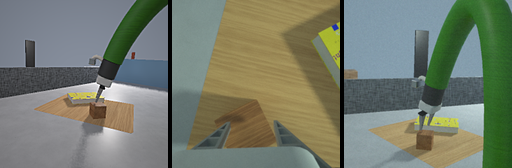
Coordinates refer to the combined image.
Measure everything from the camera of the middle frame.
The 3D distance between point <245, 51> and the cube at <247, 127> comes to 119mm.
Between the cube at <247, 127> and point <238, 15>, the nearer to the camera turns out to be the cube at <247, 127>.
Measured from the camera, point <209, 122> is 201mm away.
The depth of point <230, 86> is 209mm.
